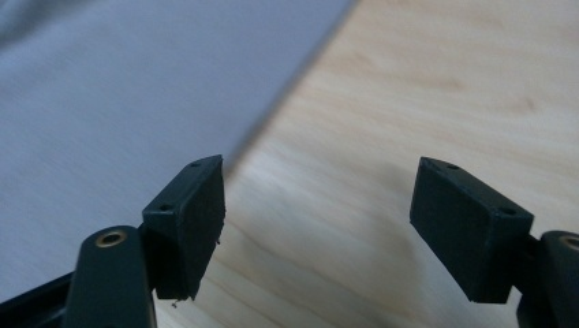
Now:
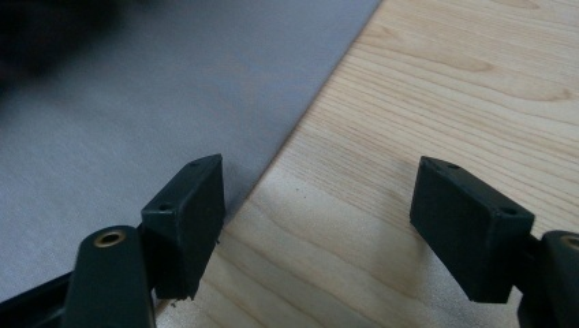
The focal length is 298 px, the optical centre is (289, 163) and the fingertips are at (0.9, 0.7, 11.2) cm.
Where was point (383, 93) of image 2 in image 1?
[354, 112]
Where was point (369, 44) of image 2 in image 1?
[340, 67]
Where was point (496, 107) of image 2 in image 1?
[465, 121]
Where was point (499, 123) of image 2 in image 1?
[467, 136]
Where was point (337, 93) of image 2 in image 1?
[310, 114]
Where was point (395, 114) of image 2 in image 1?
[367, 130]
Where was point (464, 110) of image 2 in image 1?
[435, 124]
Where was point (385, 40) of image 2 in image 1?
[357, 64]
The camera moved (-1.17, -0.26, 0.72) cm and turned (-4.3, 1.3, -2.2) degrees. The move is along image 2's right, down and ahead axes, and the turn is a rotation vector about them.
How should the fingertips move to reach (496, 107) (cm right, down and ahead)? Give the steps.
Match in image 1: (465, 121)
Lens distortion: small
With the camera's turn undone = (465, 121) rotated by (4.3, -1.3, 2.2) degrees = (460, 105)
Disparity in x = 460 - 496 = -36 px
Pixels from centre = 460 - 289 = 171 px
Depth = (focal length * move right - pixels from centre * move ahead) / disparity = (298 * (-1.17) - 171 * 0.72) / (-36) = (-348.66 - 123.12) / (-36) = -471.78 / (-36) = 13.1 cm
Right of the camera = (x - centre x) * depth / focal length = (496 - 289) * 13.1 / 298 = 9.1 cm
Down from the camera = (y - centre y) * depth / focal length = (107 - 163) * 13.1 / 298 = -2.5 cm
From the fingertips = (right, down, depth) - fingertips = (9.1, -2.5, 13.1) - (0.9, 0.7, 11.2) = (8.2, -3.2, 1.9) cm
Between the fingers? no
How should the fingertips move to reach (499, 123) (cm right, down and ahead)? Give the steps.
Match in image 1: (467, 136)
Lens distortion: small
With the camera's turn undone = (467, 136) rotated by (4.3, -1.3, 2.2) degrees = (461, 120)
Disparity in x = 461 - 499 = -38 px
Pixels from centre = 461 - 289 = 172 px
Depth = (focal length * move right - pixels from centre * move ahead) / disparity = (298 * (-1.17) - 172 * 0.72) / (-38) = (-348.66 - 123.84) / (-38) = -472.5 / (-38) = 12.4 cm
Right of the camera = (x - centre x) * depth / focal length = (499 - 289) * 12.4 / 298 = 8.7 cm
Down from the camera = (y - centre y) * depth / focal length = (123 - 163) * 12.4 / 298 = -1.7 cm
From the fingertips = (right, down, depth) - fingertips = (8.7, -1.7, 12.4) - (0.9, 0.7, 11.2) = (7.8, -2.4, 1.2) cm
Between the fingers? no
